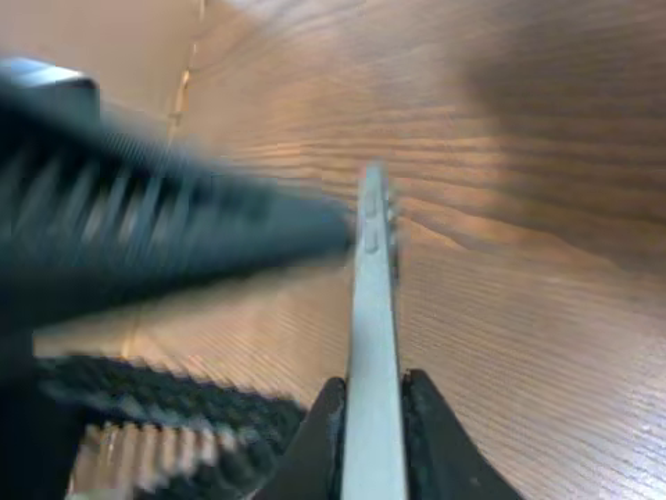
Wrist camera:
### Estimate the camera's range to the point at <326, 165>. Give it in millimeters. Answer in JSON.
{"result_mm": 385}

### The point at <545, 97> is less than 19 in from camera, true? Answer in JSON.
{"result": true}

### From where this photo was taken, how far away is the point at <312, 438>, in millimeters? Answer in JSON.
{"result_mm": 72}

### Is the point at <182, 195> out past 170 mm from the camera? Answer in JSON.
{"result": false}

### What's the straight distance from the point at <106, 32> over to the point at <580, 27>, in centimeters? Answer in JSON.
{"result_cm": 65.4}

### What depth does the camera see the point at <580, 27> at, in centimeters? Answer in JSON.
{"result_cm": 22.4}

